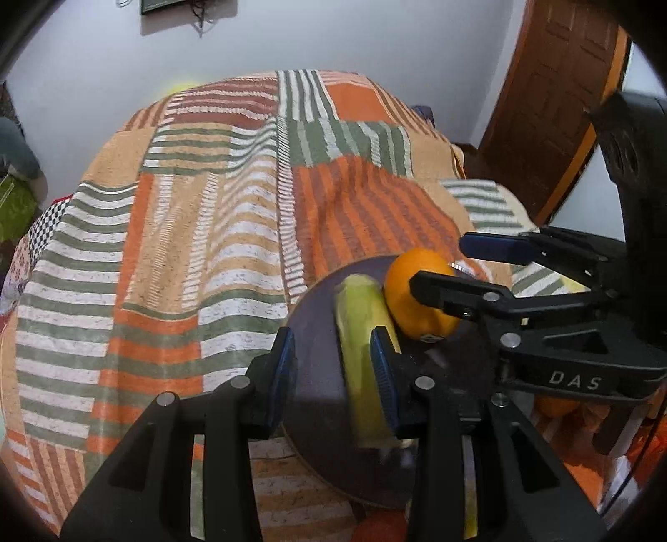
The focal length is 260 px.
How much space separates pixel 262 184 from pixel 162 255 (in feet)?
0.392

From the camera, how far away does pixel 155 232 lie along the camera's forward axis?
0.202 metres

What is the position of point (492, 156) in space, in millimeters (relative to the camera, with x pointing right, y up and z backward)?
(1298, 924, -1673)

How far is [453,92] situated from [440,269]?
1856 millimetres

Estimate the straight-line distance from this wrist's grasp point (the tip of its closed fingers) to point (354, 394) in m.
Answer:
0.035

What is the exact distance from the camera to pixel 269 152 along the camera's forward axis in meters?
0.273

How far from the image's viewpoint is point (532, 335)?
6.3 cm

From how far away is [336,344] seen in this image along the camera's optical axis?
16.5cm

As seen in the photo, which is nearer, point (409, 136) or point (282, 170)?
point (282, 170)

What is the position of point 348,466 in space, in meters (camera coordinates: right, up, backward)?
(0.008, -0.112, -0.113)

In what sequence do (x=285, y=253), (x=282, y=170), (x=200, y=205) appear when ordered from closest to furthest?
1. (x=285, y=253)
2. (x=200, y=205)
3. (x=282, y=170)

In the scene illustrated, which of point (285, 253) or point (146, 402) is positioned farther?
point (285, 253)

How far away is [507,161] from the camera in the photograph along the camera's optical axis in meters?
1.556

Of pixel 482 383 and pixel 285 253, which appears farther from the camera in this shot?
pixel 285 253

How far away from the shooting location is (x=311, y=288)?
0.605ft

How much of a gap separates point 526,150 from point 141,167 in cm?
214.8

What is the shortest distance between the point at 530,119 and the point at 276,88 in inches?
74.21

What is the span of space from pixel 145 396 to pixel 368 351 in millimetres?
156

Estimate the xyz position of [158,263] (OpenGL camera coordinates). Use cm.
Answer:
(-15.1, 0.4, -18.3)

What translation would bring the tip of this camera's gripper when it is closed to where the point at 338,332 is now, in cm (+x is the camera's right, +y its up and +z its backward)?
(0.3, -0.8, -3.9)

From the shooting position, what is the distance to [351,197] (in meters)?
0.273

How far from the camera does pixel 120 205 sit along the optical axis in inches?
8.24

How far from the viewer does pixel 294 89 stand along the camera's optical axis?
40.4 centimetres

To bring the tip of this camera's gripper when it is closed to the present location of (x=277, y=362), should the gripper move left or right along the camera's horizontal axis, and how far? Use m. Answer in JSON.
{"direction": "left", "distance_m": 0.021}

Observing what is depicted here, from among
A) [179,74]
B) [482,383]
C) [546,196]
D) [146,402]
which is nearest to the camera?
[146,402]

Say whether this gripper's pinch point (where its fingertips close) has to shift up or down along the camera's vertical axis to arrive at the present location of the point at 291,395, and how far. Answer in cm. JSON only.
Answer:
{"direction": "down", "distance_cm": 4.1}

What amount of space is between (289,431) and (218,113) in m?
0.409
